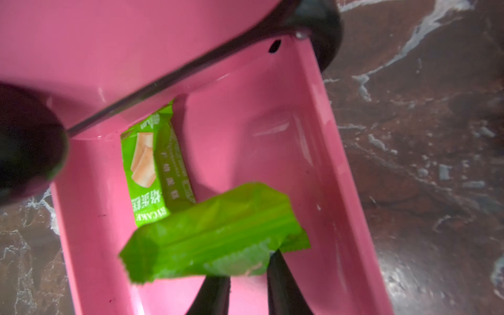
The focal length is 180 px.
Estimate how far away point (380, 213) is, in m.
0.096
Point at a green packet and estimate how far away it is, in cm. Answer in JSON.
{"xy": [160, 189], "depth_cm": 10.0}
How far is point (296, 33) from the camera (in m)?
0.061
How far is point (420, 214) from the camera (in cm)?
9.0
